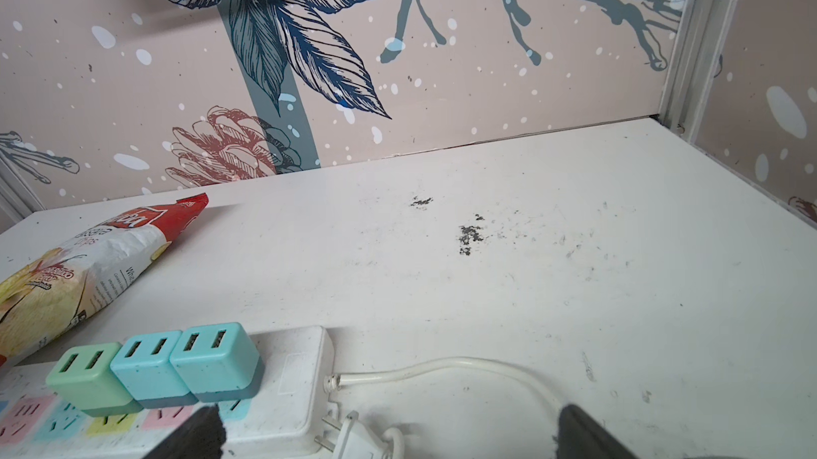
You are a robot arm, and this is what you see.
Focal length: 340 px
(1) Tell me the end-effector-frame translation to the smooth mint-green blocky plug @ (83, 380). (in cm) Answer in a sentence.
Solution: Using the gripper's own axes, the move from the fingertips to the smooth mint-green blocky plug @ (83, 380) is 18.8 centimetres left, 8.7 centimetres down and 8.9 centimetres forward.
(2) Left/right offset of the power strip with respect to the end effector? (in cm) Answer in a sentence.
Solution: The horizontal offset in the image from the tool tip to the power strip is 25.7 centimetres left.
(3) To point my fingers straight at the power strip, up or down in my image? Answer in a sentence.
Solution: In this camera frame, the fingers aim at the power strip once they move down.
